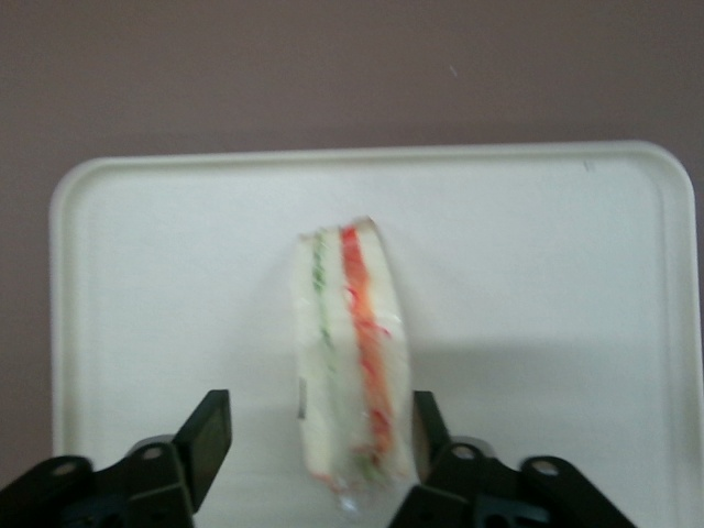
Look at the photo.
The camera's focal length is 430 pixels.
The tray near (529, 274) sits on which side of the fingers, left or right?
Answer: right
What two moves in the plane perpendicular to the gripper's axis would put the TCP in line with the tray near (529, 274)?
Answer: right 0.117 m, then up 0.034 m
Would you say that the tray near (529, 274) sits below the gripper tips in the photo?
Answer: no
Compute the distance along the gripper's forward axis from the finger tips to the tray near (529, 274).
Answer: ~0.097 m
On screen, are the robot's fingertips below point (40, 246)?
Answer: yes
